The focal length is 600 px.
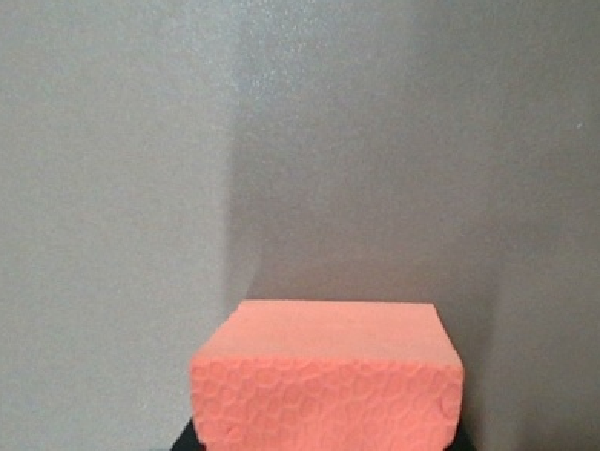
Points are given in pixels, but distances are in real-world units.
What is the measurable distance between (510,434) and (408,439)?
0.07 meters

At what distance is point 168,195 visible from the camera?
188 mm

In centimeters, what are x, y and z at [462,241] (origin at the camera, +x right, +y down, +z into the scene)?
(5.0, 0.5, 17.8)

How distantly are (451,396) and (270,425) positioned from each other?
1.52 inches

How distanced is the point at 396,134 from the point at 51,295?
0.388 ft

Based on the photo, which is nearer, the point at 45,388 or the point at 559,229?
the point at 559,229

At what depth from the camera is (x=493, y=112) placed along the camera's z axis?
6.84 inches

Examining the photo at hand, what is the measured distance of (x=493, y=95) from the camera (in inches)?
6.83

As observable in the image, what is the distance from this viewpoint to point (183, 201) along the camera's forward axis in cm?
18.7

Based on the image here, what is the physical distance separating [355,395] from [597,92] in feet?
0.39

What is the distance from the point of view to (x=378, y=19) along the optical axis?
0.577 feet

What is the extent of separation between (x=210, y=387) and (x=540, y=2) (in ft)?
0.47

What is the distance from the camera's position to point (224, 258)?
18.7cm

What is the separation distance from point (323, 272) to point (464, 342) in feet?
0.16

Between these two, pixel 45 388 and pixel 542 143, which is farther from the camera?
pixel 45 388

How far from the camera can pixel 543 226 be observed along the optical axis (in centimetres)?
17.5

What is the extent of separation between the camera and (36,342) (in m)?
0.20

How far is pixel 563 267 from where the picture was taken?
17.5 cm

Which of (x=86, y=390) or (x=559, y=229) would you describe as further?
(x=86, y=390)

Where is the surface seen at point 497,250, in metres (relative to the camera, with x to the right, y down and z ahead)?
(0.061, 0.008, 0.177)

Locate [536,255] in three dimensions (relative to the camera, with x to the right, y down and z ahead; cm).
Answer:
(7.2, 0.9, 17.6)
